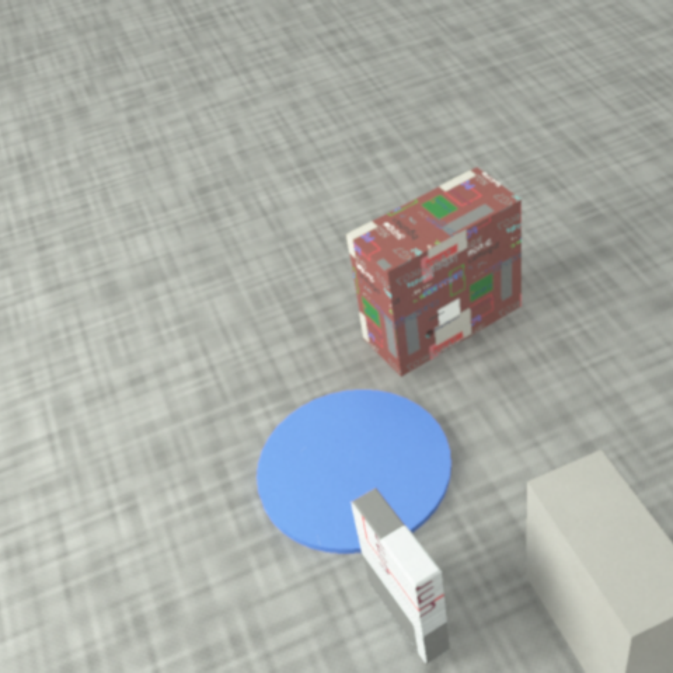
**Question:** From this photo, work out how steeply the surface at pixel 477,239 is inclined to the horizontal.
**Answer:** 90 deg

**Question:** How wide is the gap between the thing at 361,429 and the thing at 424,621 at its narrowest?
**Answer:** 0.4 inches

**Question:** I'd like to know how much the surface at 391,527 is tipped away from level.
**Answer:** 0 deg

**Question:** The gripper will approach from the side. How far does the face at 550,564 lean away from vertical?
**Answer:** 0 deg

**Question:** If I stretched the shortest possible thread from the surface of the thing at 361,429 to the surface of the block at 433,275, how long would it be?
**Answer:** 0.6 inches

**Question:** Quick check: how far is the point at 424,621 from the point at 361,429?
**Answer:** 4.8 inches

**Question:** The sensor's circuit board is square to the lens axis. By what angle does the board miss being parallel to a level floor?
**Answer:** 44 deg

